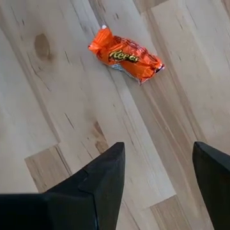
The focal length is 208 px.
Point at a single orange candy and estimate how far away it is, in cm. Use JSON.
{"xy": [125, 61], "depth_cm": 20.4}
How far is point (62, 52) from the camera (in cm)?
22.2
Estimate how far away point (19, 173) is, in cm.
21.8
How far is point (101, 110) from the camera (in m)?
0.221
